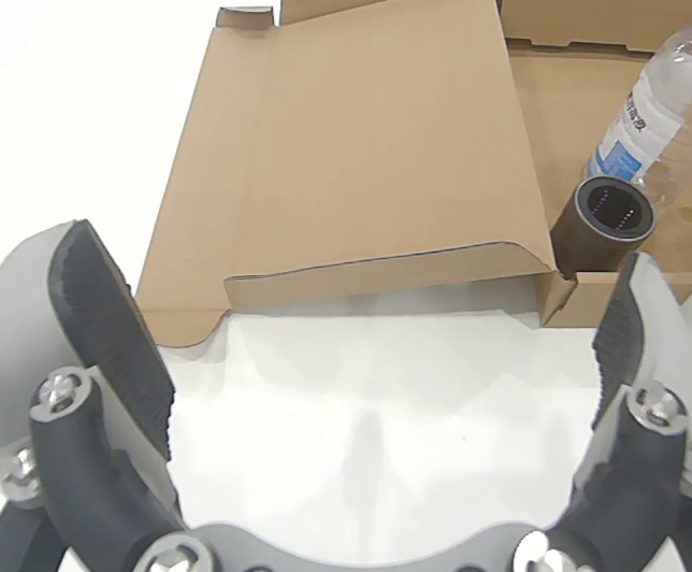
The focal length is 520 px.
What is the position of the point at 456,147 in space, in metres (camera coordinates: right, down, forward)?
(0.077, -0.095, 0.348)

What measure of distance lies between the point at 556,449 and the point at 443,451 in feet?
0.219

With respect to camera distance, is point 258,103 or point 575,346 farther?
point 258,103

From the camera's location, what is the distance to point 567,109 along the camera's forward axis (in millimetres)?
439

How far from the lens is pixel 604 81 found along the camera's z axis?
0.455 metres

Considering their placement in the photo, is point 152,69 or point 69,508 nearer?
point 69,508

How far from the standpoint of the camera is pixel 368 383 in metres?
0.330

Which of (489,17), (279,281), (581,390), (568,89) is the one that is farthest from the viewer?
(568,89)

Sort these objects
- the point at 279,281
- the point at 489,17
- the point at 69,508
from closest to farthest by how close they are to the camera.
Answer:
1. the point at 69,508
2. the point at 279,281
3. the point at 489,17

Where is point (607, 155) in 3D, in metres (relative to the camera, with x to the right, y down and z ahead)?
(0.181, -0.090, 0.342)

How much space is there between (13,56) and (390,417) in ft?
1.610

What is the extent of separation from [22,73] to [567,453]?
1.817 feet

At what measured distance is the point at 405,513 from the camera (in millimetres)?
296

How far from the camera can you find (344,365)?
335 mm

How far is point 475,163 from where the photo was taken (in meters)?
0.338

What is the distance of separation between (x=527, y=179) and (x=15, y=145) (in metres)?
0.413

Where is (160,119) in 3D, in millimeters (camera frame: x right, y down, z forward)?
(-161, -143, 437)

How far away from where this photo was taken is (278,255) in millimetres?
348

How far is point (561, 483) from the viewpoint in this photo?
0.301 meters

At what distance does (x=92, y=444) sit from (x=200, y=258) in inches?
11.41

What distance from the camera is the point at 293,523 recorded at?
0.965 feet

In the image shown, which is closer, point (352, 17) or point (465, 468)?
point (465, 468)

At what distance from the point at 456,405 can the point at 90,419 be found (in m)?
0.266
